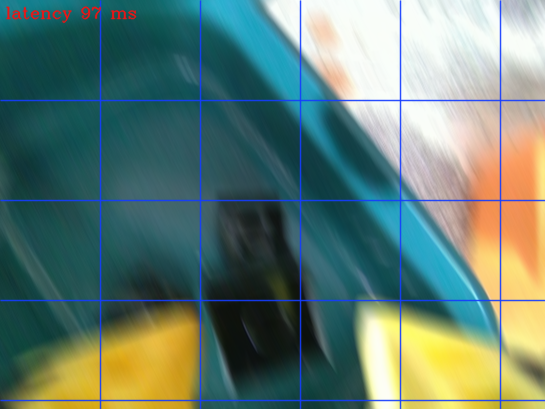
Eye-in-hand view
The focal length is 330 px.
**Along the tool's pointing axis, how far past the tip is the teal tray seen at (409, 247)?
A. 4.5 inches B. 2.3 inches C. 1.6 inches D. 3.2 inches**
B.

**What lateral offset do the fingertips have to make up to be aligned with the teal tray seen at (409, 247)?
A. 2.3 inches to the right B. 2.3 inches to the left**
A.

